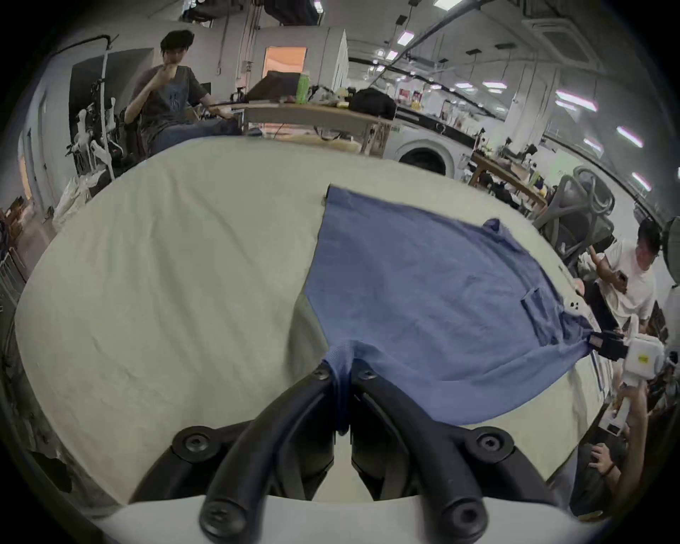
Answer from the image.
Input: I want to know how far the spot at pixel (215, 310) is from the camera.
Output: The camera is separated from the spot at pixel (215, 310) by 18.9 cm.
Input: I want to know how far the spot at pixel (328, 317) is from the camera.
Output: The camera is separated from the spot at pixel (328, 317) by 21.5 cm.
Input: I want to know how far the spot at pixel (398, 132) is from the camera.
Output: The camera is separated from the spot at pixel (398, 132) by 96.9 cm.
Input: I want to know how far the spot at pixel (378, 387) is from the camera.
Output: The camera is separated from the spot at pixel (378, 387) by 7.6 cm.
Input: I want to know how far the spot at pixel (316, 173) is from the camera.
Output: The camera is separated from the spot at pixel (316, 173) by 49.6 cm.
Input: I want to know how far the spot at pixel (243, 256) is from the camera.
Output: The camera is separated from the spot at pixel (243, 256) by 24.7 cm.
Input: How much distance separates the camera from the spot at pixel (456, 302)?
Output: In camera coordinates, the spot at pixel (456, 302) has a depth of 26.9 cm.
